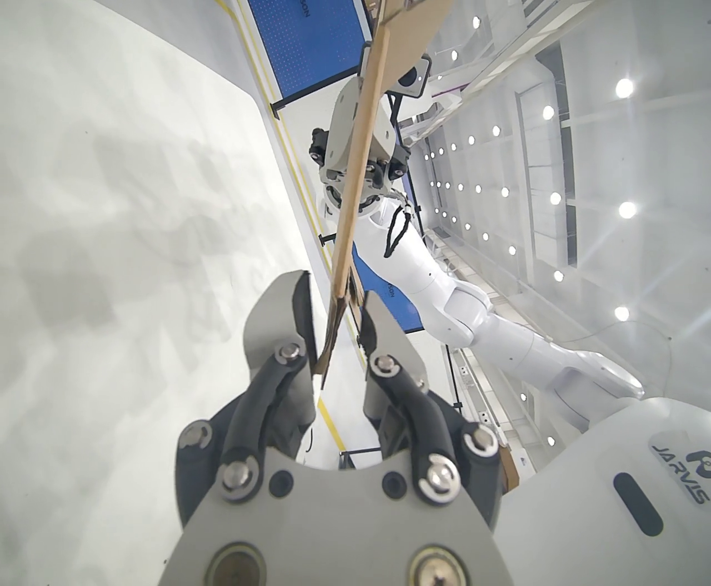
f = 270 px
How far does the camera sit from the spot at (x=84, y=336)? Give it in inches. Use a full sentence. The camera is separated from the spot at (x=84, y=336) by 6.4 inches.
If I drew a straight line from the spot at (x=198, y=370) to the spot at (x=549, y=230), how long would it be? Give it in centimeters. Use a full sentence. The distance separating the spot at (x=198, y=370) and the spot at (x=549, y=230) is roughly 578.4 centimeters.
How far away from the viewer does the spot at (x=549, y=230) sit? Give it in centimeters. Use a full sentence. The depth of the spot at (x=549, y=230) is 445.8 centimeters.
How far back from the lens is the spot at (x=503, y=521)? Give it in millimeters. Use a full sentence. The depth of the spot at (x=503, y=521) is 345 millimeters.
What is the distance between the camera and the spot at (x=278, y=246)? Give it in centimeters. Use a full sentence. The spot at (x=278, y=246) sits 50.3 centimeters from the camera.
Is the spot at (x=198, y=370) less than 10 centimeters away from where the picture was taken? No
